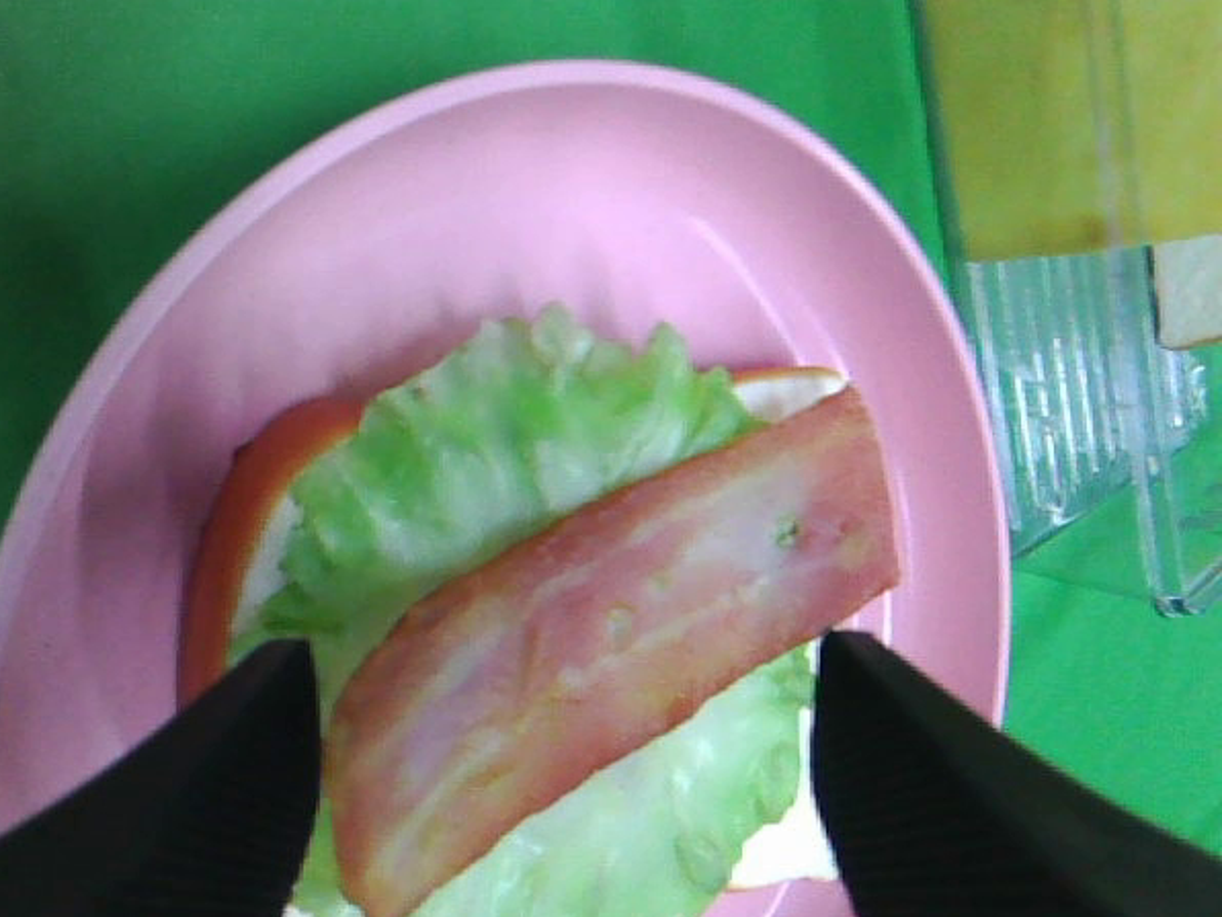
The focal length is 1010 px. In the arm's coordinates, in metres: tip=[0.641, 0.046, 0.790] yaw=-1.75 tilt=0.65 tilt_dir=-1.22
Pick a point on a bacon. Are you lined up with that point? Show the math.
Bacon: at (587, 641)
Where the gripper would land if lowered vertically: (437, 647)
Gap right in the image ≈ 0.027 m
Gap up in the image ≈ -0.002 m
Image right, in the arm's axes = (cos(yaw), sin(yaw)) = (cos(-1.75), sin(-1.75)) = (-0.178, -0.984)
Image up, in the arm's axes = (-sin(yaw), cos(yaw)) = (0.984, -0.178)
Move = gap right × image right + gap up × image up = 0.027 × (-0.178, -0.984) + (-0.002) × (0.984, -0.178) = (-0.007, -0.026) m
Target = tip + move = (0.641, 0.046) + (-0.007, -0.026) = (0.634, 0.020) m
Distance to move = √((-0.007)² + (-0.026)²) = 0.027 m
Lined up (within 0.02 m)? 0.027 ≥ 0.02, so no
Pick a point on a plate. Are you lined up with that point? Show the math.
Plate: at (632, 193)
Where the gripper would land if lowered vertically: (437, 647)
Gap right in the image ≈ 0.050 m
Gap up in the image ≈ 0.074 m
Image right, in the arm's axes = (cos(yaw), sin(yaw)) = (cos(-1.75), sin(-1.75)) = (-0.178, -0.984)
Image up, in the arm's axes = (-sin(yaw), cos(yaw)) = (0.984, -0.178)
Move = gap right × image right + gap up × image up = 0.050 × (-0.178, -0.984) + 0.074 × (0.984, -0.178) = (0.064, -0.062) m
Target = tip + move = (0.641, 0.046) + (0.064, -0.062) = (0.705, -0.016) m
Distance to move = √(0.064² + (-0.062)²) = 0.089 m
Lined up (within 0.02 m)? 0.089 ≥ 0.02, so no
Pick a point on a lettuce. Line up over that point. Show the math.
Lettuce: at (540, 415)
Where the gripper would land if lowered vertically: (437, 647)
Gap right in the image ≈ 0.021 m
Gap up in the image ≈ 0.033 m
Image right, in the arm's axes = (cos(yaw), sin(yaw)) = (cos(-1.75), sin(-1.75)) = (-0.178, -0.984)
Image up, in the arm's axes = (-sin(yaw), cos(yaw)) = (0.984, -0.178)
Move = gap right × image right + gap up × image up = 0.021 × (-0.178, -0.984) + 0.033 × (0.984, -0.178) = (0.029, -0.027) m
Target = tip + move = (0.641, 0.046) + (0.029, -0.027) = (0.670, 0.019) m
Distance to move = √(0.029² + (-0.027)²) = 0.040 m
Already lined up (within 0.02 m)? 0.040 ≥ 0.02, so no
